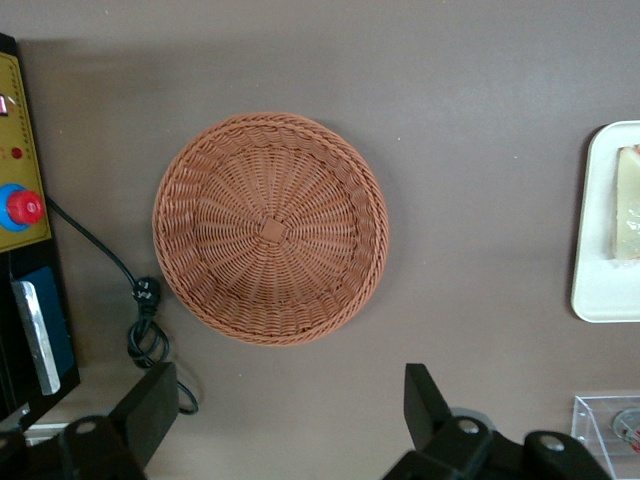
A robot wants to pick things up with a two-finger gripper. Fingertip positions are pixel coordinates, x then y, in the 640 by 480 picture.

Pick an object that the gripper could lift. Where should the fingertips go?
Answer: [[126, 307], [171, 323]]

